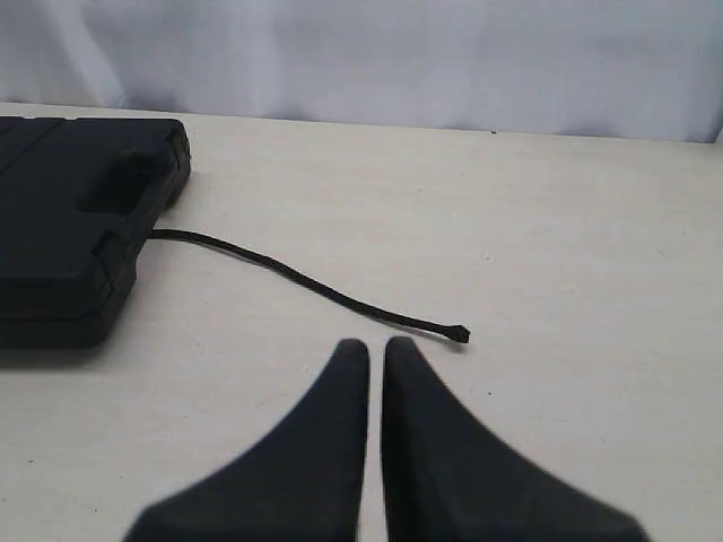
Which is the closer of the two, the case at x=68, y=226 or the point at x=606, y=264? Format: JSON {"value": "case at x=68, y=226"}
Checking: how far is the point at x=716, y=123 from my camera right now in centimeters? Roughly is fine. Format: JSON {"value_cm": 71}
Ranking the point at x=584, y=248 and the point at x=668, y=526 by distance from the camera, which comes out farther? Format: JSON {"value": "point at x=584, y=248"}
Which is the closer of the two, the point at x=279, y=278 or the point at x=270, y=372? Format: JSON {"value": "point at x=270, y=372"}
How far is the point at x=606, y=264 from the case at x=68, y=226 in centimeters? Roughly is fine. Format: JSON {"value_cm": 42}
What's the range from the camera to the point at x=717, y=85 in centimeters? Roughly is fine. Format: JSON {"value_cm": 68}
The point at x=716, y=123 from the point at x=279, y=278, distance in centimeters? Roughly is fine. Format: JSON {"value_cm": 61}
